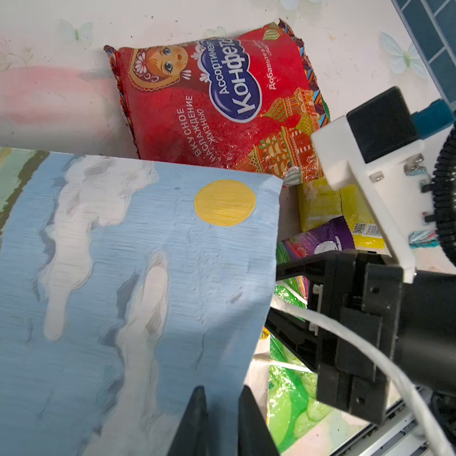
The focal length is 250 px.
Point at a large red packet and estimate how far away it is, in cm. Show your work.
Pixel: (223, 103)
Edges: (128, 125), (321, 97)
Apparent size = sqrt((321 - 128)**2 + (125 - 97)**2) = 195 px
Actual size ~ 22.8 cm
Distance = focal length * actual size / apparent size = 250 * 22.8 / 195 = 29.2 cm
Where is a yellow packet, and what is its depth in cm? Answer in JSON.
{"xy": [324, 203], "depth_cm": 33.7}
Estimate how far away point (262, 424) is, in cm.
7.1
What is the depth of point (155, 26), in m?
0.361
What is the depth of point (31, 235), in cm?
13.3
